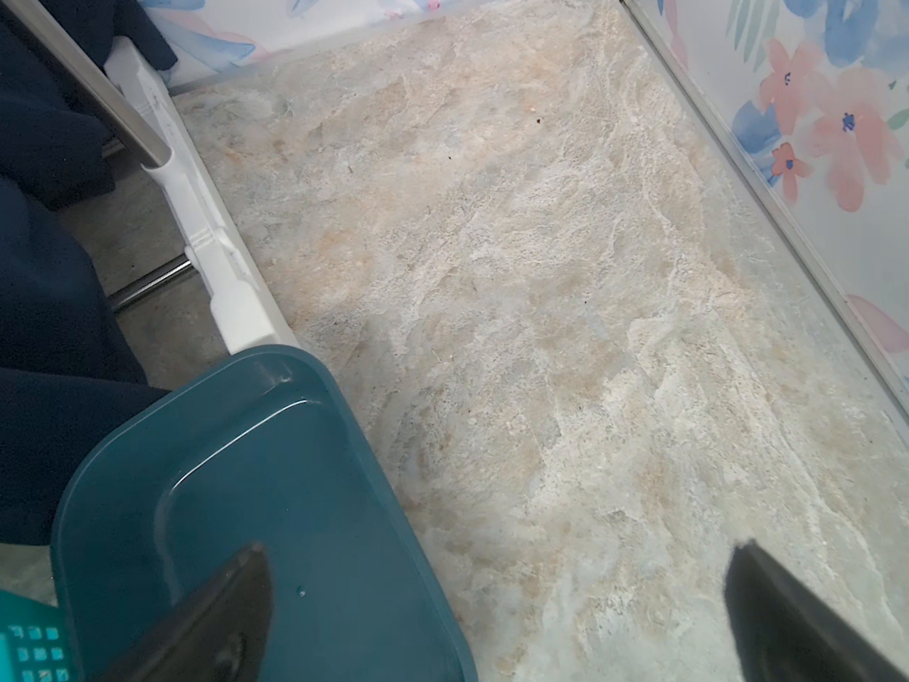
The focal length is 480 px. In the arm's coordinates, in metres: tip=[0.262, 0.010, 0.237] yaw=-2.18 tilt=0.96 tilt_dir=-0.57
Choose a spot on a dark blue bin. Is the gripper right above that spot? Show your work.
Dark blue bin: pixel (243, 463)
Going straight down, the gripper lands at: (535, 574)
Offset right in the image ≈ -0.197 m
Offset up in the image ≈ 0.061 m
Image right, in the arm's axes = (cos(yaw), sin(yaw)) = (cos(-2.18), sin(-2.18)) = (-0.572, -0.820)
Image up, in the arm's axes = (-sin(yaw), cos(yaw)) = (0.820, -0.572)
Move = offset right × image right + offset up × image up = -0.197 × (-0.572, -0.820) + 0.061 × (0.820, -0.572) = (0.163, 0.127) m
Target = tip + move = (0.262, 0.010) + (0.163, 0.127) = (0.425, 0.137) m
Length of the move = √(0.163² + 0.127²) = 0.207 m
Lined up (within 0.02 m)? 0.207 ≥ 0.02, so no
